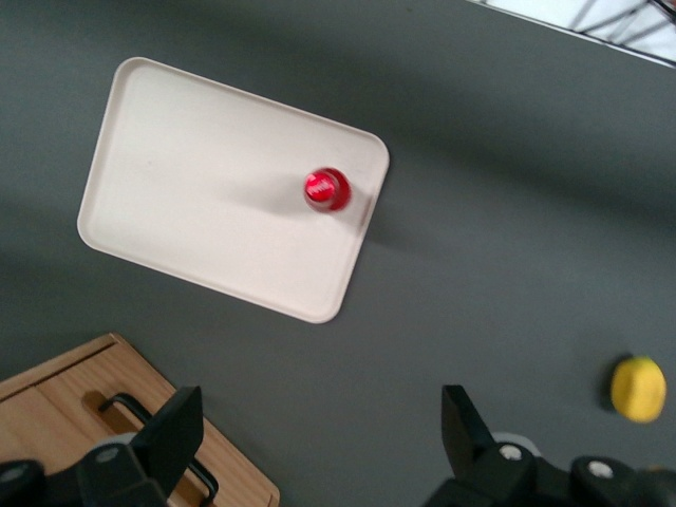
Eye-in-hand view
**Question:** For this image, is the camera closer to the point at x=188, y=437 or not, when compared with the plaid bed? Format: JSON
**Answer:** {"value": null}

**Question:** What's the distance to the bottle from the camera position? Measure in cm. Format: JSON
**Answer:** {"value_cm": 38.0}

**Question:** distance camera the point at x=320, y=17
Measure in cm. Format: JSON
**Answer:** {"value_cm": 53.0}

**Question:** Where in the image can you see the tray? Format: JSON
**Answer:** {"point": [202, 180]}

